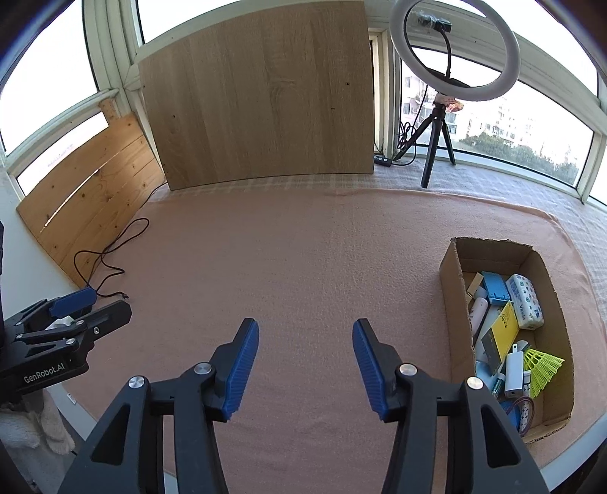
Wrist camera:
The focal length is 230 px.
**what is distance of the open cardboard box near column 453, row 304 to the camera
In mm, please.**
Approximately 233 millimeters.

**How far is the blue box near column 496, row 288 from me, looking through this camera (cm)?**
Approximately 23.9 centimeters.

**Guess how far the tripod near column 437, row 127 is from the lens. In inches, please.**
Approximately 15.0 inches.

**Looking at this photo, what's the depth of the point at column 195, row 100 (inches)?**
Approximately 15.8 inches.

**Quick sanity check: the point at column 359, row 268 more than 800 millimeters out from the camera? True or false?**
False.

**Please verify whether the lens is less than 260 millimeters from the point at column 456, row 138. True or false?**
False.

